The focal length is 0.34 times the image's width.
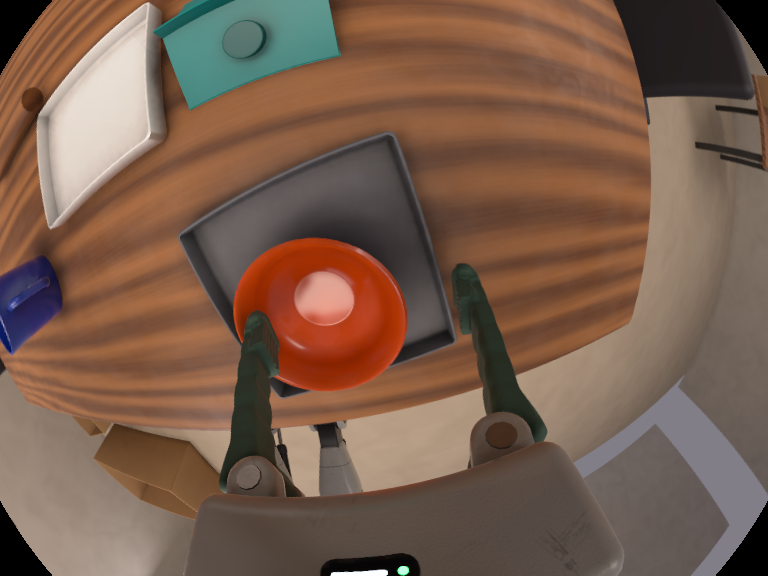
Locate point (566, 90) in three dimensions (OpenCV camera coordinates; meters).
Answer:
(0.176, -0.190, 0.161)

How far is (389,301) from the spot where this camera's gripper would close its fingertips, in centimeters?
2.5

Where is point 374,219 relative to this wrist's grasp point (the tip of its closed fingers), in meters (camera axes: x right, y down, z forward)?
(0.008, -0.065, 0.019)

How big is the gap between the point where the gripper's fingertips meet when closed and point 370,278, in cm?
2.9

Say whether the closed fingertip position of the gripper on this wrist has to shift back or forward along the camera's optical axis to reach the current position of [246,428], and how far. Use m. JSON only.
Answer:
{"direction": "back", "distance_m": 0.094}

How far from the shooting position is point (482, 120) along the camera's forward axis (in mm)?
173

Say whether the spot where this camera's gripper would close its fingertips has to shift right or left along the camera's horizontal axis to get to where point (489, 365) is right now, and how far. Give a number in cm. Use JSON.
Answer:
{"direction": "right", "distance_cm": 5.5}

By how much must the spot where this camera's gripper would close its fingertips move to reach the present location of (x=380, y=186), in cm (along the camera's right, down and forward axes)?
(1.3, -8.8, 1.0)

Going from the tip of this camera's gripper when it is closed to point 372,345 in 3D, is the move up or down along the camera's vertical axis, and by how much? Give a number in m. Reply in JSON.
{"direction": "down", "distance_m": 0.033}

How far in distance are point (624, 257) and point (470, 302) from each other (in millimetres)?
293

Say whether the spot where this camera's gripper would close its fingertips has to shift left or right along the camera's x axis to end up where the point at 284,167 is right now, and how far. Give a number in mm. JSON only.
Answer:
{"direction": "left", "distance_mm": 59}

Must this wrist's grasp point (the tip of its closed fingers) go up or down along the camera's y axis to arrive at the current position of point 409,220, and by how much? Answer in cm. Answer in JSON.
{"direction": "up", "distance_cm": 6.5}

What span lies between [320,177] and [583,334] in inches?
14.28

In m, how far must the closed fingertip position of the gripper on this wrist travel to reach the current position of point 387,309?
0.029

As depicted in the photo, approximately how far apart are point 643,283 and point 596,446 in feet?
9.014

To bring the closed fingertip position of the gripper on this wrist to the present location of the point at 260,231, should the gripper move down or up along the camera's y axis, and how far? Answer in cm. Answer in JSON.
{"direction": "up", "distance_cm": 5.7}

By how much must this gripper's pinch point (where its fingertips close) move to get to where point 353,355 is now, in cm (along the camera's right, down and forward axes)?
(-1.0, 4.2, 3.7)

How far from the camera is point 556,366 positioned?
1390mm

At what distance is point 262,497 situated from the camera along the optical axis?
4.7 centimetres

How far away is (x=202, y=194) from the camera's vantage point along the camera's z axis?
6.75 inches
